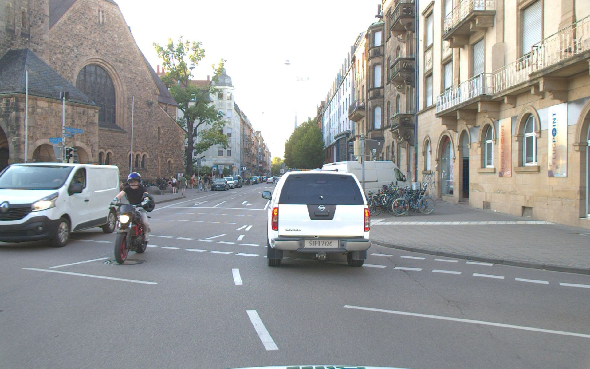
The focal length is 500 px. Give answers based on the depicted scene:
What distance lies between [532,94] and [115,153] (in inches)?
1697

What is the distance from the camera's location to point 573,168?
1521cm

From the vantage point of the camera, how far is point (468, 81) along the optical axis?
21.2 meters

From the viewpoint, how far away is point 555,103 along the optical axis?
16.2 m

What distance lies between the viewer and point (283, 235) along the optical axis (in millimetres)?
8340

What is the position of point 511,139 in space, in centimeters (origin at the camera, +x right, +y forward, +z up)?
(824, 1933, 156)

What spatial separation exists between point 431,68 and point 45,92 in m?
26.8

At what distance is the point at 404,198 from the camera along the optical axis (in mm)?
21155

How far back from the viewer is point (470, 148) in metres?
23.6

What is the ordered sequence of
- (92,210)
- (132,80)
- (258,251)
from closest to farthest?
(258,251) < (92,210) < (132,80)

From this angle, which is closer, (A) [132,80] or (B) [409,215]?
(B) [409,215]

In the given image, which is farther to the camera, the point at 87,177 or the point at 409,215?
the point at 409,215

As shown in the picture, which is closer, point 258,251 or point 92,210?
point 258,251

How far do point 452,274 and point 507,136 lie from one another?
505 inches

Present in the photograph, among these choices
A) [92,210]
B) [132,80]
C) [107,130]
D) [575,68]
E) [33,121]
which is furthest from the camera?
[132,80]

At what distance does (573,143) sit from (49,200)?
14.8 m

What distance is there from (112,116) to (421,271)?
48630 mm

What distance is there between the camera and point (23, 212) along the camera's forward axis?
37.5 ft

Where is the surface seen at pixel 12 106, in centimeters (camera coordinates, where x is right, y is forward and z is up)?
(-1945, 3362, 484)

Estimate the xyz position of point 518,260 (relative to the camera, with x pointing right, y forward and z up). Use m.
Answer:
(4.45, 10.11, -1.53)

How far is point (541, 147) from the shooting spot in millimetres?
17077

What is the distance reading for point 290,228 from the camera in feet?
27.1

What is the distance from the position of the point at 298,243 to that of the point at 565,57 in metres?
10.4
